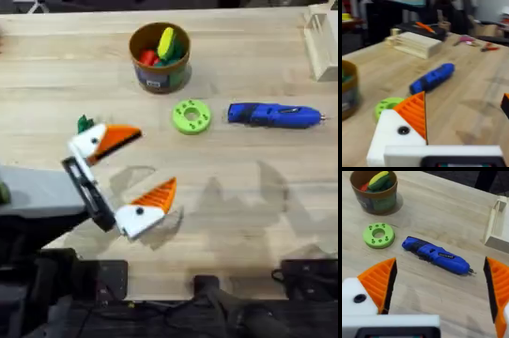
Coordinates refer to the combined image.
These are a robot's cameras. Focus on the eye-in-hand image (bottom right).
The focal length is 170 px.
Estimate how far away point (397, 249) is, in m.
0.512
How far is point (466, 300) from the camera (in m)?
0.458
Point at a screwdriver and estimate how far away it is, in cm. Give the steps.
Position in the image: (437, 255)
Endpoints: (403, 241), (473, 271)
Size in pixels = sqrt((473 - 403)^2 + (271 - 241)^2) = 76 px
True size: about 22.2 cm
Distance = focal length * true size / size in pixels = 170 * 22.2 / 76 = 49.7 cm
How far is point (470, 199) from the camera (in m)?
0.668
